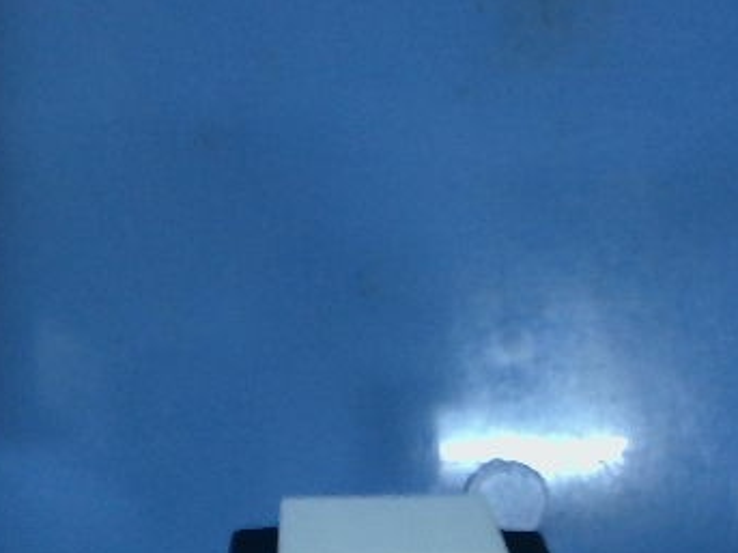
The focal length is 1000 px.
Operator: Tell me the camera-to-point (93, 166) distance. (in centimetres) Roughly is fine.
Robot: 17 centimeters.
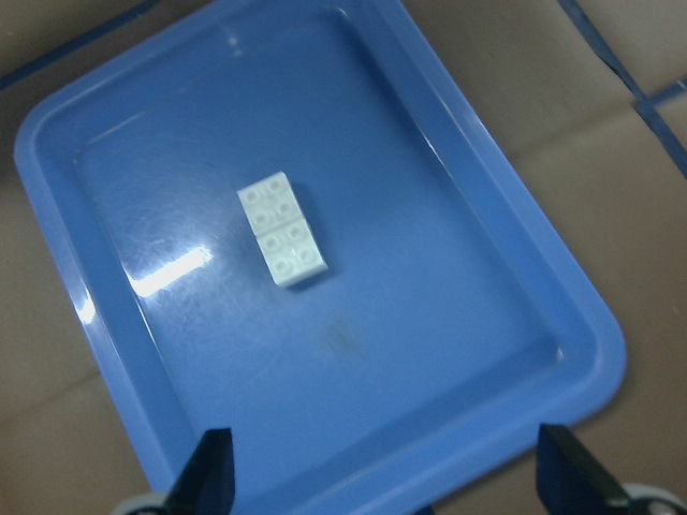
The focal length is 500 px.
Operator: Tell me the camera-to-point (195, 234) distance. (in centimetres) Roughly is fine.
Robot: 33 centimeters.
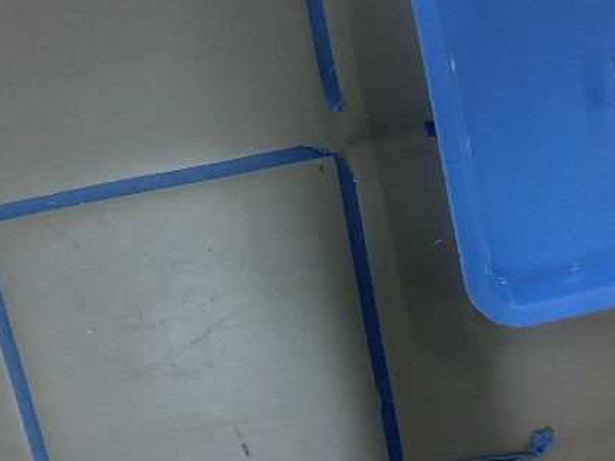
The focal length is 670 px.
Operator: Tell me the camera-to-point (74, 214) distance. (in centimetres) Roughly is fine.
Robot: 44 centimeters.
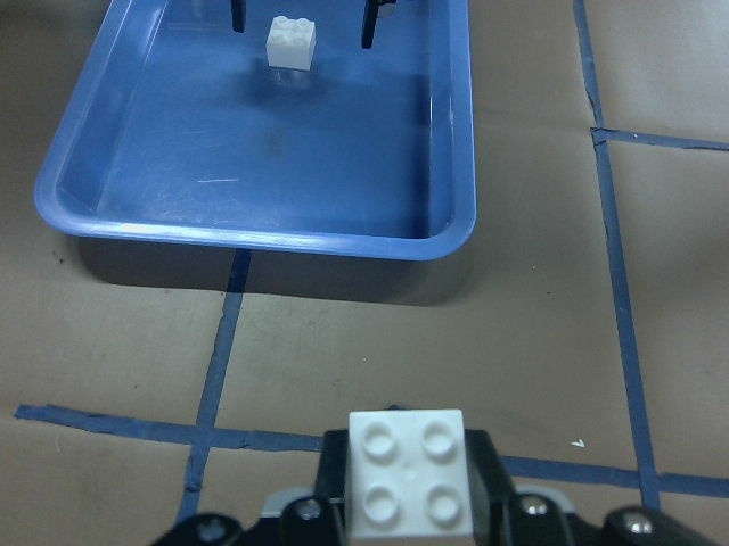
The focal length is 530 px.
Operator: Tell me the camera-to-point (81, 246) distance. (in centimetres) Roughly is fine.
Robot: 33 centimeters.
